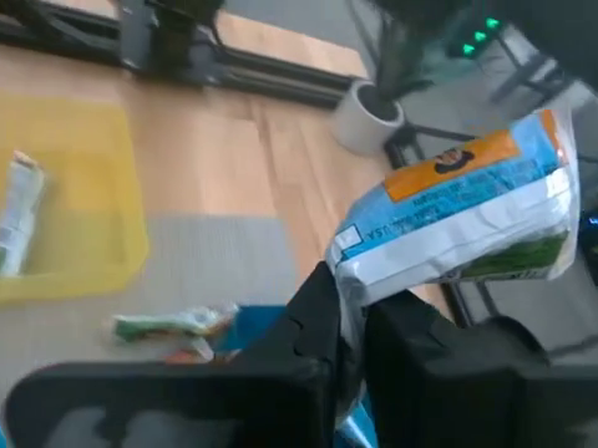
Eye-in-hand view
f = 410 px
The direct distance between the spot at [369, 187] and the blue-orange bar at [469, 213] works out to 22 inches.
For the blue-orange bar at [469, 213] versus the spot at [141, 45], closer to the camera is the blue-orange bar at [469, 213].
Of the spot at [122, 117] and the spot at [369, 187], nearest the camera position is the spot at [122, 117].
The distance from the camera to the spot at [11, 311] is 13 inches.
